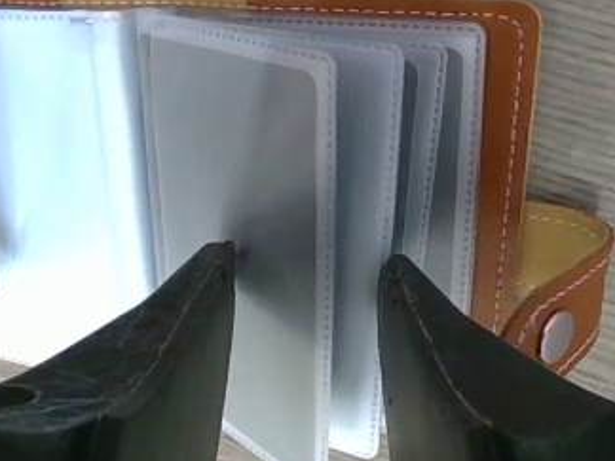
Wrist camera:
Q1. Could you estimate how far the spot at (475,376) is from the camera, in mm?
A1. 85 millimetres, roughly.

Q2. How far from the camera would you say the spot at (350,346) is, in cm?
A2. I'd say 16.3 centimetres.

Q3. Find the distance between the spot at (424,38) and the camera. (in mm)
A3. That's 138 millimetres.

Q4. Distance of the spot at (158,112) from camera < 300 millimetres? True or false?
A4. True.

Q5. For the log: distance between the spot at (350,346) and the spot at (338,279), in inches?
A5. Close to 0.7 inches.

